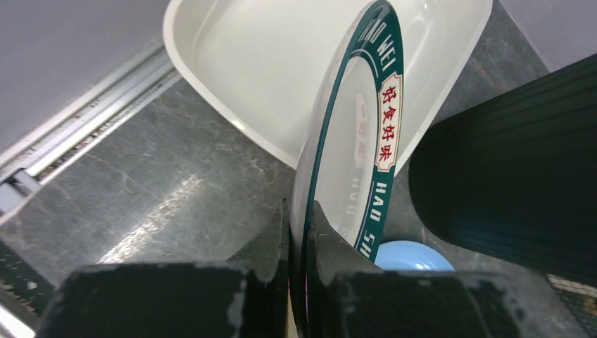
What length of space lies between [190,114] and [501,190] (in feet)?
1.063

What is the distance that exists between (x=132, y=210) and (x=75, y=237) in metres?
0.057

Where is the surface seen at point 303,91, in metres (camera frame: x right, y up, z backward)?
(-0.001, 0.099, -0.382)

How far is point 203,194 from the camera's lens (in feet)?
1.111

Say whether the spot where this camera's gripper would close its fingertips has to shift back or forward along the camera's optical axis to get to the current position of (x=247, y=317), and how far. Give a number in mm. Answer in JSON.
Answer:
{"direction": "back", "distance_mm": 115}

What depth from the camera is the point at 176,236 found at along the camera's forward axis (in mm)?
327

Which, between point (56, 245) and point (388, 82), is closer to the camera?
point (388, 82)

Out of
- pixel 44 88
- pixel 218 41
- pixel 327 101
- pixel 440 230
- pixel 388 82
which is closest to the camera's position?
pixel 327 101

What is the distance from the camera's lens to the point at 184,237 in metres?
0.330

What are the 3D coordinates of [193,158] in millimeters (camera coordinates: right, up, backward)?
(-123, 13, -339)

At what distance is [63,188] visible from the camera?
0.302m

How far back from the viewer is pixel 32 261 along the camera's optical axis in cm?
29.0

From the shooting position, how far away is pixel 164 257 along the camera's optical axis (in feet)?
1.058

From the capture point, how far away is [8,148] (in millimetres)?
294

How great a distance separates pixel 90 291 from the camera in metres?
0.032

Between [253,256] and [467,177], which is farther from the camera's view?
[467,177]

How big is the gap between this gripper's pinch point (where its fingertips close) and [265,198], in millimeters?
214

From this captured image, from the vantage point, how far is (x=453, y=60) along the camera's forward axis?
366 mm

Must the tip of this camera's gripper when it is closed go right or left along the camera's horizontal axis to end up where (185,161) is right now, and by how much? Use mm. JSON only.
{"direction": "left", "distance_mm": 129}

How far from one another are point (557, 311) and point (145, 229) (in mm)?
606

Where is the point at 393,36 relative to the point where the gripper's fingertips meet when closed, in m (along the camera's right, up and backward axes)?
(0.060, 0.104, -0.045)

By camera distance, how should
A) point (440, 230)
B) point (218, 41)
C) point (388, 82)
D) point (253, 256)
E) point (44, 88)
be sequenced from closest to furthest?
1. point (253, 256)
2. point (388, 82)
3. point (44, 88)
4. point (218, 41)
5. point (440, 230)

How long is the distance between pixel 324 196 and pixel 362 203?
0.222 feet

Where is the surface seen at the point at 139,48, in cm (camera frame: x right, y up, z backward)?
(-18.4, 13.6, -33.9)

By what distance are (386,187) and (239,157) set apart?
0.172 metres

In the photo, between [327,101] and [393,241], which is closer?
[327,101]

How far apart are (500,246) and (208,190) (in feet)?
1.030
